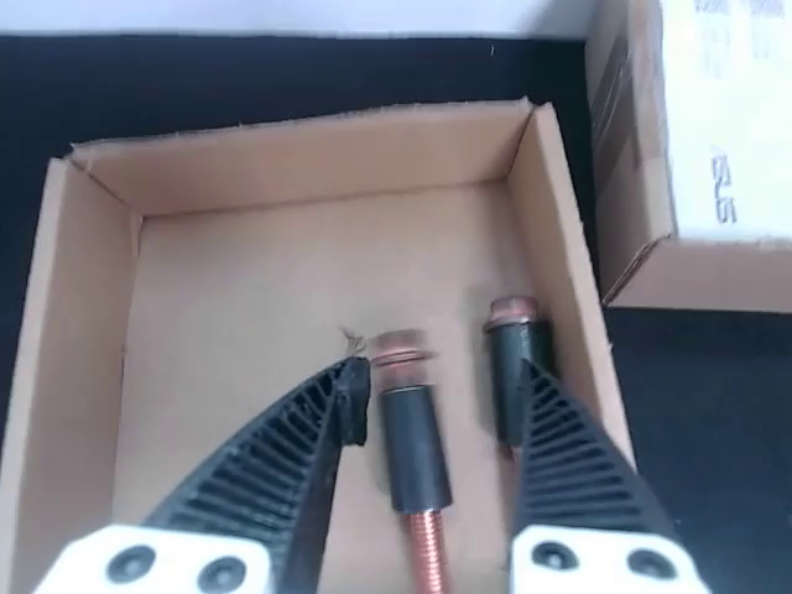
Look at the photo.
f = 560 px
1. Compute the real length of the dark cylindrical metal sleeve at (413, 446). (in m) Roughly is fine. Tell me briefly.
Maybe 0.04 meters.
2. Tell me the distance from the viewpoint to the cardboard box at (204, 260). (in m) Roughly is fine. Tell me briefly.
0.21 meters, roughly.
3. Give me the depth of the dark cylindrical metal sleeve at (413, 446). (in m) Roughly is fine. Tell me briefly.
Estimated at 0.17 meters.
